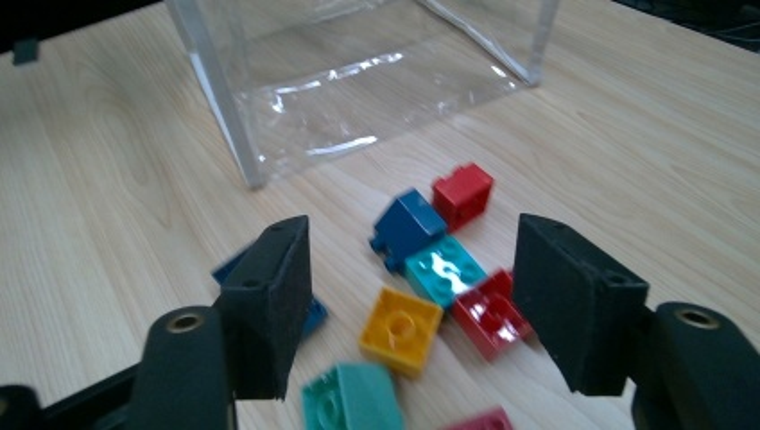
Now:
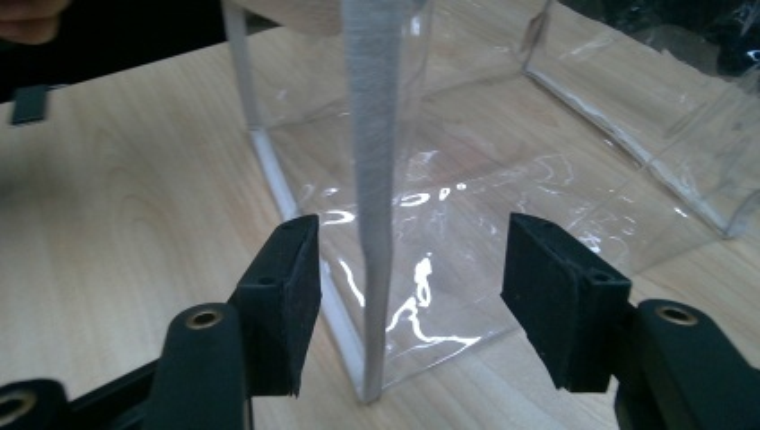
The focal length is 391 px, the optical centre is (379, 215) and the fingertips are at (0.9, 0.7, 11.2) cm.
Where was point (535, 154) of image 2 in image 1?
[401, 48]
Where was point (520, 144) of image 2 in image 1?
[391, 42]
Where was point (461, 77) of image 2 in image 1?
[359, 5]
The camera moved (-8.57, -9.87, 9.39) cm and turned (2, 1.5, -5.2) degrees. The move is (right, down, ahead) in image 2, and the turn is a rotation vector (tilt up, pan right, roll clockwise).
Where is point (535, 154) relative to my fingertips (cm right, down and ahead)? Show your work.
Same point in image 1: (401, 48)
Lens distortion: small
With the camera's turn undone = (401, 48) rotated by (-2, -1.5, 5.2) degrees = (405, 66)
Parallax in x = 405 - 535 = -130 px
Pixels from centre = 405 - 379 = 26 px
Depth = (focal length × move right - pixels from centre × move ahead) / parallax = (391 × (-8.57) - 26 × 9.39) / (-130) = (-3350.87 - 244.14) / (-130) = -3595.01 / (-130) = 27.7 cm
Right of the camera = (x - centre x) × depth / focal length = (535 - 379) × 27.7 / 391 = 11.1 cm
Down from the camera = (y - centre y) × depth / focal length = (154 - 215) × 27.7 / 391 = -4.3 cm
Offset = (right, down, depth) - fingertips = (11.1, -4.3, 27.7) - (0.9, 0.7, 11.2) = (10.2, -5.0, 16.5) cm
If I closed now, would that point be between the fingertips? no
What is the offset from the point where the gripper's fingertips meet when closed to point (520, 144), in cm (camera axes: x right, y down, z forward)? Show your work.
Same point in image 1: (391, 42)
Lens distortion: small
With the camera's turn undone = (391, 42) rotated by (-2, -1.5, 5.2) degrees = (395, 60)
Parallax in x = 395 - 520 = -125 px
Pixels from centre = 395 - 379 = 16 px
Depth = (focal length × move right - pixels from centre × move ahead) / parallax = (391 × (-8.57) - 16 × 9.39) / (-125) = (-3350.87 - 150.24) / (-125) = -3501.11 / (-125) = 28.0 cm
Right of the camera = (x - centre x) × depth / focal length = (520 - 379) × 28.0 / 391 = 10.1 cm
Down from the camera = (y - centre y) × depth / focal length = (144 - 215) × 28.0 / 391 = -5.1 cm
Offset = (right, down, depth) - fingertips = (10.1, -5.1, 28.0) - (0.9, 0.7, 11.2) = (9.2, -5.8, 16.8) cm
If I closed now, would that point be between the fingertips? no
